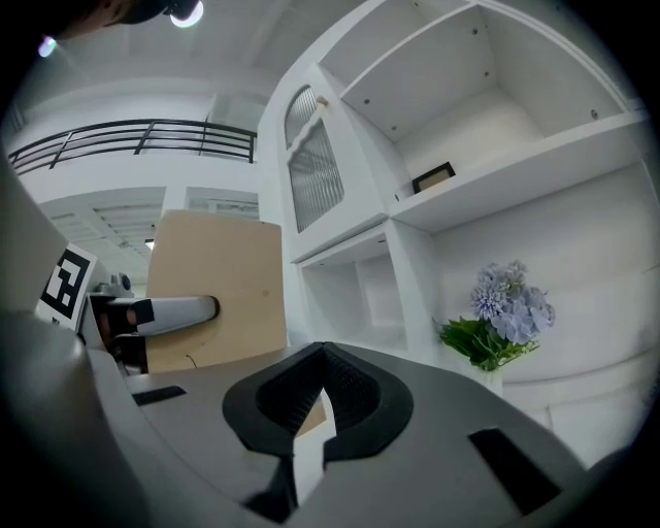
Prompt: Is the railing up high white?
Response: No, the railing is black.

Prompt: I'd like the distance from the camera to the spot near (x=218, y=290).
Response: 13.9 centimeters.

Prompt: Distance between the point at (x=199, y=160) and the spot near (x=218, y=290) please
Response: 203.9 centimeters.

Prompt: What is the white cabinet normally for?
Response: Storing and displaying things.

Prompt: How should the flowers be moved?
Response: Gently, without crushing the petals.

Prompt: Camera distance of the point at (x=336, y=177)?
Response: 27.1 centimeters.

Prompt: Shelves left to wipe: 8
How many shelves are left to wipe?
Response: 8 shelves

